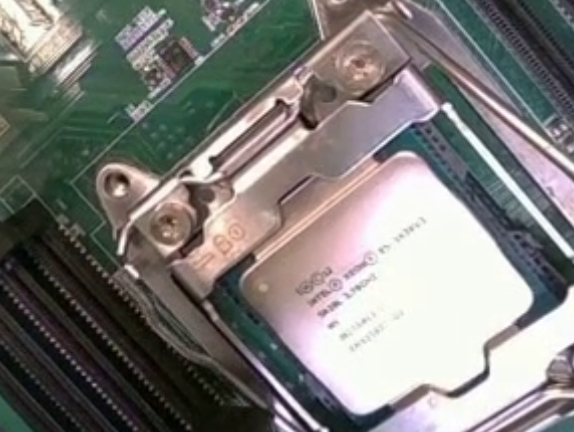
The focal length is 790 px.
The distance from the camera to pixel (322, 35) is 14.8cm.
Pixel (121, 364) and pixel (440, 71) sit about 8.9cm from each other.
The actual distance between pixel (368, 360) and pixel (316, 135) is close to 4.5cm.
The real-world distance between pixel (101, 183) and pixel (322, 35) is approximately 5.3cm.
